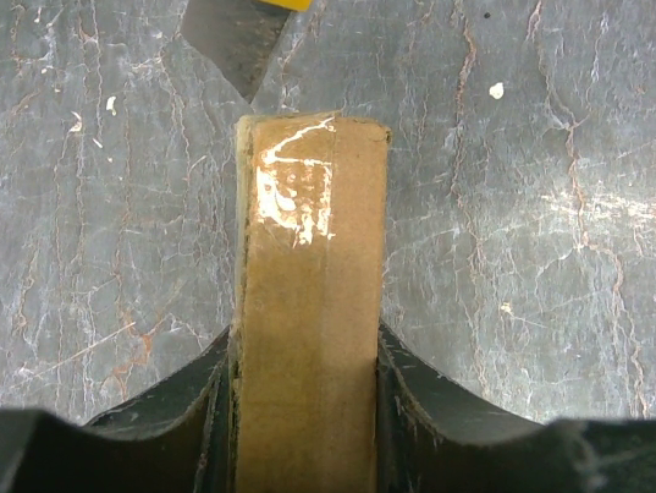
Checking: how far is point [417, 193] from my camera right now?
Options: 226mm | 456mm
226mm
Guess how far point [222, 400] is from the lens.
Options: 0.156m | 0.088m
0.088m
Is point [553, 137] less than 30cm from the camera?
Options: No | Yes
Yes
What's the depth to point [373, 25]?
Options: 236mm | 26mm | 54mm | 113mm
236mm
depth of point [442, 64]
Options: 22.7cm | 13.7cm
22.7cm
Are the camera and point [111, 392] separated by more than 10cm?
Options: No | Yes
Yes
